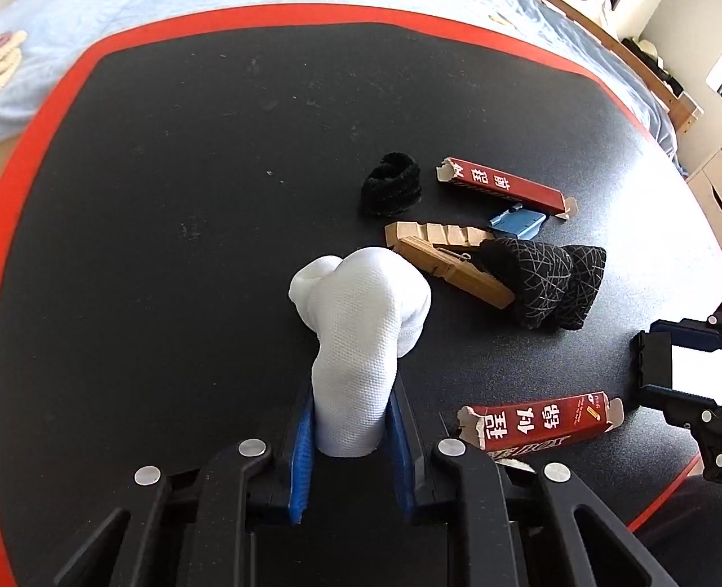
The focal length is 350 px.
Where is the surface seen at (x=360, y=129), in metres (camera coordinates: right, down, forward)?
(0.000, -0.099, 0.193)

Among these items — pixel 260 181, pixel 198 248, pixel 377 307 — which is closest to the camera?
pixel 377 307

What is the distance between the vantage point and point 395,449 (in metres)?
0.08

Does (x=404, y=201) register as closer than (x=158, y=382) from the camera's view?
No

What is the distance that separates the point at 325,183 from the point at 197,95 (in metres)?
0.12

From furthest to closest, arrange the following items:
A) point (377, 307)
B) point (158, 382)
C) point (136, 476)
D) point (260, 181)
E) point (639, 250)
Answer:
point (639, 250) → point (260, 181) → point (158, 382) → point (377, 307) → point (136, 476)

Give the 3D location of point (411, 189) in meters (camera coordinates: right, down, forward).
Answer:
(0.024, -0.048, 0.156)

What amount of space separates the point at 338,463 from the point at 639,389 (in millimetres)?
176

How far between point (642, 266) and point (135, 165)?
0.34 meters

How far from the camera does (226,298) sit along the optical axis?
0.443 feet

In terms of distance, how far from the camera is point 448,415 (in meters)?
0.13

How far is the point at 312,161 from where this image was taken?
0.17m

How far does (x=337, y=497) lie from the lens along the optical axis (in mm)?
110

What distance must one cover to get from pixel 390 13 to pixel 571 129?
237 mm

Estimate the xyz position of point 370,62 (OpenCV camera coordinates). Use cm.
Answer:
(0.9, -18.5, 23.4)

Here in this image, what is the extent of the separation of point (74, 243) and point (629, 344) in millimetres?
316

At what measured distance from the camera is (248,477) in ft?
0.22

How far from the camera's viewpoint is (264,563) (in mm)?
94

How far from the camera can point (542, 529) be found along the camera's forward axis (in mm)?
54

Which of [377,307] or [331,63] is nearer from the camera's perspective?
[377,307]

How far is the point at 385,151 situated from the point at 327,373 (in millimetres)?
142

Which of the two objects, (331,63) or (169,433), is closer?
(169,433)

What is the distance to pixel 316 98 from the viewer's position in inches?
7.89
